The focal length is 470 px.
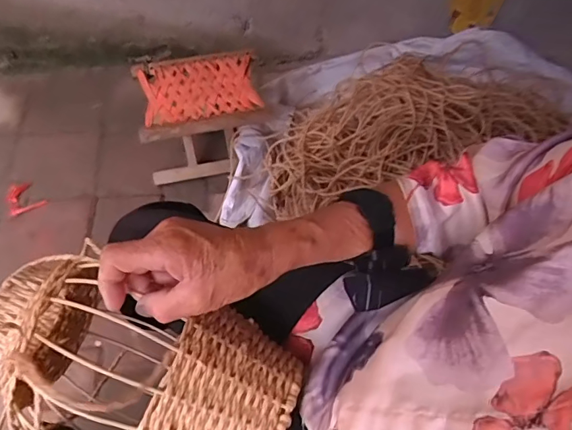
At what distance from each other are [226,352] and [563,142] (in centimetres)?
29.7

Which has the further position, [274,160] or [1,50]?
[1,50]

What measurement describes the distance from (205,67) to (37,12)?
466 millimetres

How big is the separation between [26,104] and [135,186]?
40.3cm

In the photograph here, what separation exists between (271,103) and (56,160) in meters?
0.549

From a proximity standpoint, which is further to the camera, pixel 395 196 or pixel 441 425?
pixel 395 196

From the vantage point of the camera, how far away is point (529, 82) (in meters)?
1.336

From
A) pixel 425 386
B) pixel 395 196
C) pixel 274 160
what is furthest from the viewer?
pixel 274 160

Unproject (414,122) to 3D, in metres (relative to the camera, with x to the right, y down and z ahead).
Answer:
(0.283, -0.203, 1.041)

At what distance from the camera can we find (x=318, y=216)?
1.256 ft

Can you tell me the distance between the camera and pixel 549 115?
1190mm

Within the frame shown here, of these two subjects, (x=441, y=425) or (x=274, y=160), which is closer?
(x=441, y=425)

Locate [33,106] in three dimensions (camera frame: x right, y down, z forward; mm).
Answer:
(-666, -286, 1246)

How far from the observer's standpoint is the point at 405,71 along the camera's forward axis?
1170 mm

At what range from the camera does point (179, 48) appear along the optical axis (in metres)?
1.338

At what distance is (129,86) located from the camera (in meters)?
1.284

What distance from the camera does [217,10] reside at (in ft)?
4.281

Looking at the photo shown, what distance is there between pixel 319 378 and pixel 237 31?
120.6cm

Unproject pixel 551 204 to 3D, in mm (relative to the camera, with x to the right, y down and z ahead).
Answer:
(162, -7, 288)

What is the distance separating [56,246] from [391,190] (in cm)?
82.8

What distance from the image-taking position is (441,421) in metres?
0.258

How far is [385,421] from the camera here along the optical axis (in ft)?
0.928

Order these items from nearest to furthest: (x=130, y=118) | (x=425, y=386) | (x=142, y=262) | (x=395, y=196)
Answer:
1. (x=425, y=386)
2. (x=142, y=262)
3. (x=395, y=196)
4. (x=130, y=118)
